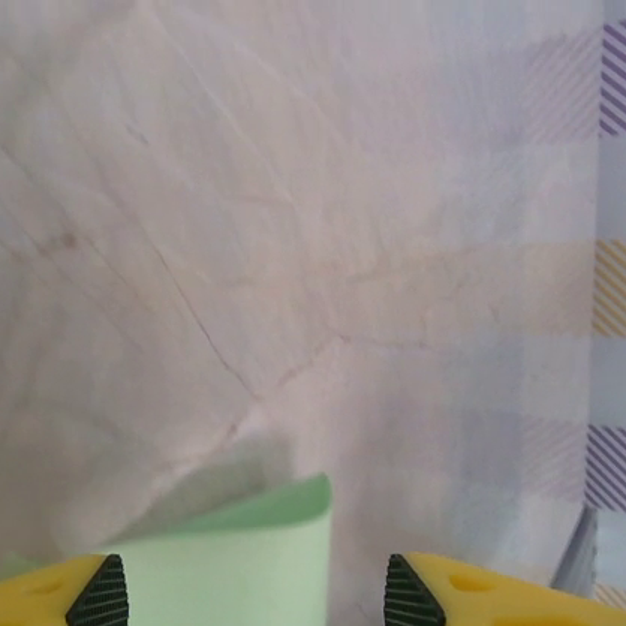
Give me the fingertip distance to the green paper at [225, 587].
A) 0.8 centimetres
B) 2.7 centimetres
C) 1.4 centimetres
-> B)
